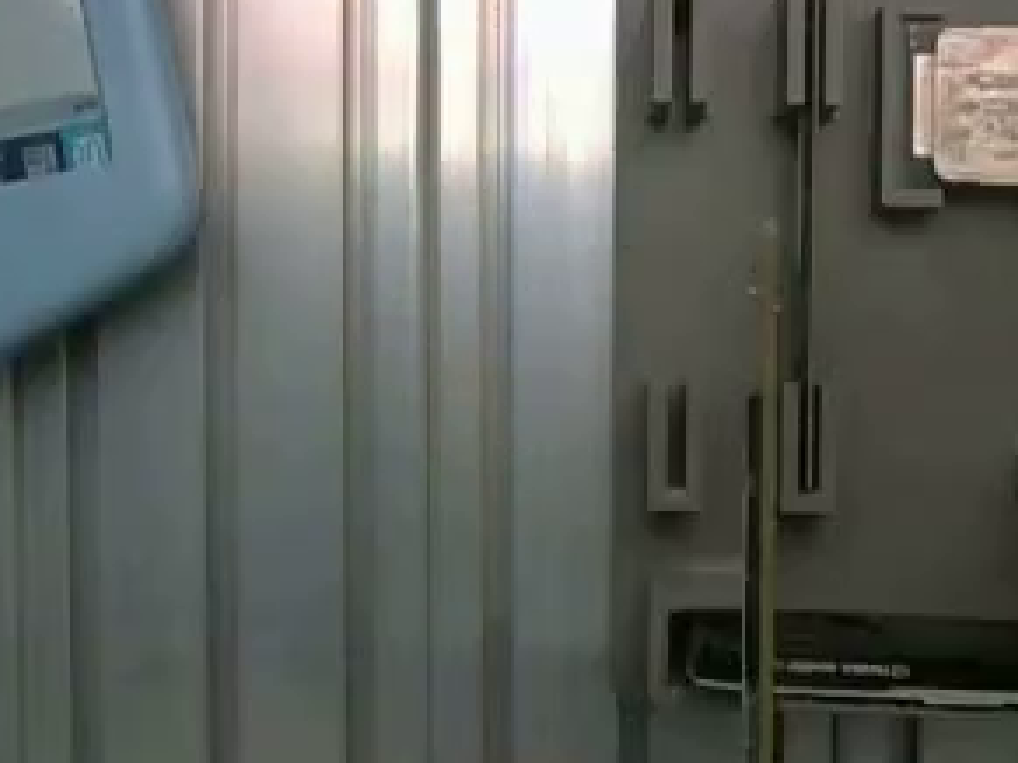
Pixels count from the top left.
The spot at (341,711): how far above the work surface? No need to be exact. 0 inches.
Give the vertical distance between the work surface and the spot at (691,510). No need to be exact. 1 inch.
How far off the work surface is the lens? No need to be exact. 16 inches.
